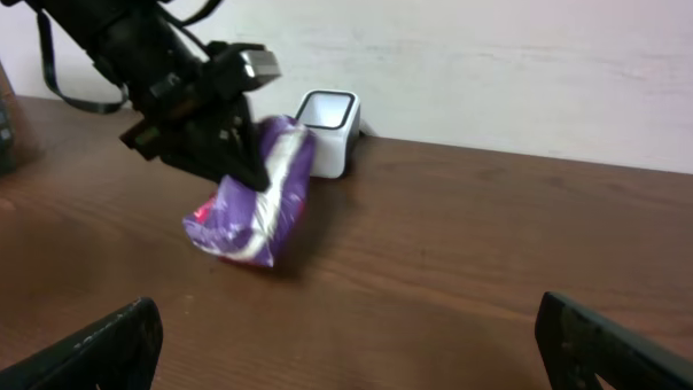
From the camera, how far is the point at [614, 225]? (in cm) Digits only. 40.9
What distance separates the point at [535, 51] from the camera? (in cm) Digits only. 49.2
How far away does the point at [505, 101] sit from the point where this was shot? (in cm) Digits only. 53.5
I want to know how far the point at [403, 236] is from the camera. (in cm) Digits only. 39.5
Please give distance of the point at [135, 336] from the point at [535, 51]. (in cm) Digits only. 55.3
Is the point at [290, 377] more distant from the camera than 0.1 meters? yes
